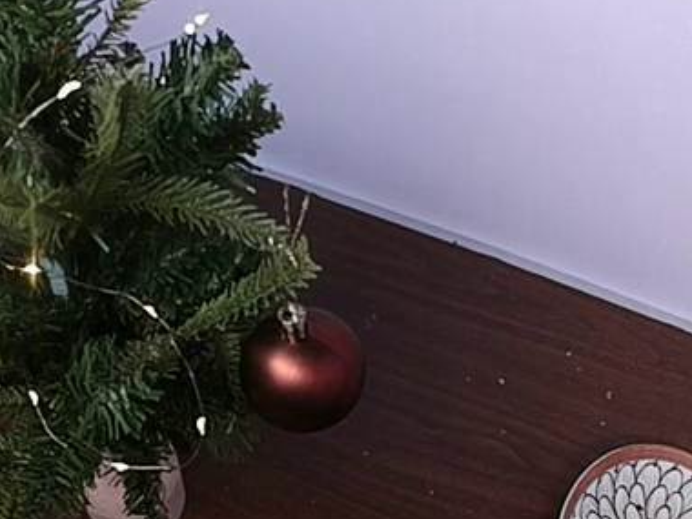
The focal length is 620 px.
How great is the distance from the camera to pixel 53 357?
0.745 ft

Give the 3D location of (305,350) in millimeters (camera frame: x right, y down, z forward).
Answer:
(-14, 32, 218)

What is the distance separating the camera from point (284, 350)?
0.218 meters

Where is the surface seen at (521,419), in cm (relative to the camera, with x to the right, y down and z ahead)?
(15.8, 14.1, 52.4)

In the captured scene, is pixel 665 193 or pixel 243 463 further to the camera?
pixel 665 193

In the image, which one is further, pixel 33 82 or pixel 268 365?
pixel 268 365

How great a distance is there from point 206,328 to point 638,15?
1.566 feet

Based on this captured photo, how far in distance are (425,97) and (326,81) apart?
110 millimetres

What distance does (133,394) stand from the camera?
18.8cm

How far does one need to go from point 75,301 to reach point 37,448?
0.066 m

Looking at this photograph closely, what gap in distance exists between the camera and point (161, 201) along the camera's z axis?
198 mm

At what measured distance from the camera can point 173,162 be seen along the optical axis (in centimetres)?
21.4

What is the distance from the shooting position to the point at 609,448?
50.9 centimetres

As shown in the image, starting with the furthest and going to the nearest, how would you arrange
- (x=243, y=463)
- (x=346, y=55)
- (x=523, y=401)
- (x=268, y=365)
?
(x=346, y=55)
(x=523, y=401)
(x=243, y=463)
(x=268, y=365)

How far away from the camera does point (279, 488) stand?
0.453m

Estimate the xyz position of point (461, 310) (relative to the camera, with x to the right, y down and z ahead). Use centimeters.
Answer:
(11.6, 5.1, 61.1)

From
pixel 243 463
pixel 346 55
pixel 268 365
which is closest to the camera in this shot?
pixel 268 365

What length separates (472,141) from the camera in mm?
634

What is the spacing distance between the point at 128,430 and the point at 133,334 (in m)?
0.052

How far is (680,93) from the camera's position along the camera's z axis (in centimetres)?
51.3

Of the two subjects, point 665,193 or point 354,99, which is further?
point 354,99

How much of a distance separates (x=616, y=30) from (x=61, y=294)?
504mm

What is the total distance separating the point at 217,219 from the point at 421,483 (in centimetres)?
35.1
